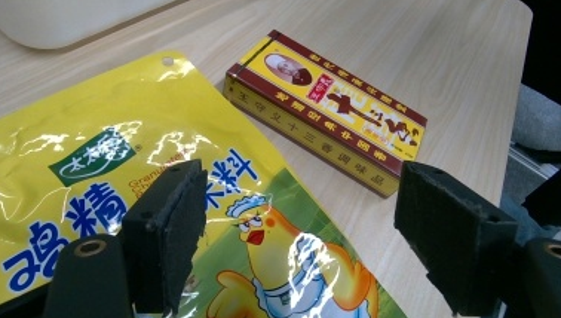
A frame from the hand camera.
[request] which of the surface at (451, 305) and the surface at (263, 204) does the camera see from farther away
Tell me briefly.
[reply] The surface at (263, 204) is the farther one.
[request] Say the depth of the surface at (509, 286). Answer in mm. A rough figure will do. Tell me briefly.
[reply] 68 millimetres, roughly.
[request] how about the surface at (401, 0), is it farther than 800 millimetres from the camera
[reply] Nope.
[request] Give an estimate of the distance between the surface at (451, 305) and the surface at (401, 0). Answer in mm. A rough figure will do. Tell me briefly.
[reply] Somewhere around 349 millimetres.
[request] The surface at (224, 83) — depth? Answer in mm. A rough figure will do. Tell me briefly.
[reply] It's roughly 194 millimetres from the lens.
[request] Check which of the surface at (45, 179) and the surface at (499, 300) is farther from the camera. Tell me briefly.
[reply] I think the surface at (45, 179).
